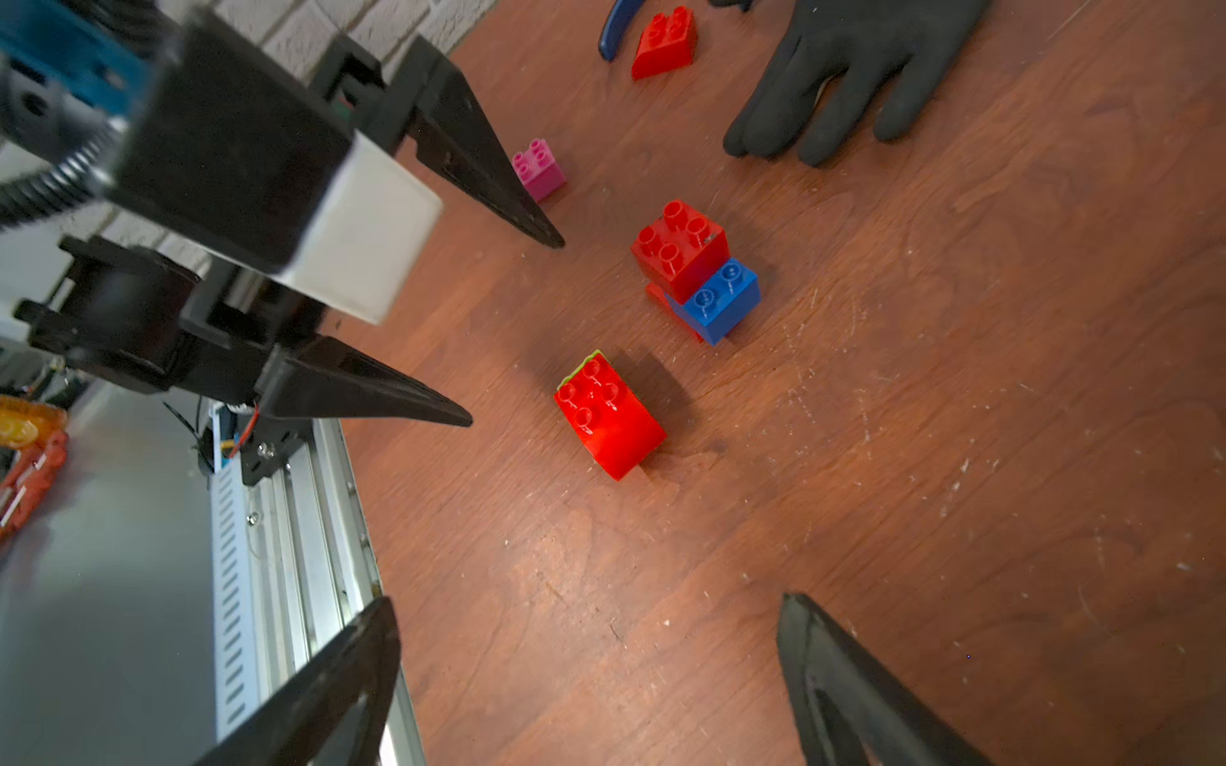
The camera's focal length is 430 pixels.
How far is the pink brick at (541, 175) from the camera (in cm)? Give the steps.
Physical size ~ 3.7 cm
Edges: (527, 149), (551, 193)
Size in pixels = sqrt((551 - 527)**2 + (193 - 149)**2) = 50 px
Depth = focal length * physical size / size in pixels = 430 * 3.7 / 50 = 31.8 cm
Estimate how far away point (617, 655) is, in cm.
19.2
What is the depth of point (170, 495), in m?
0.395
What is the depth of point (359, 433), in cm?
32.3
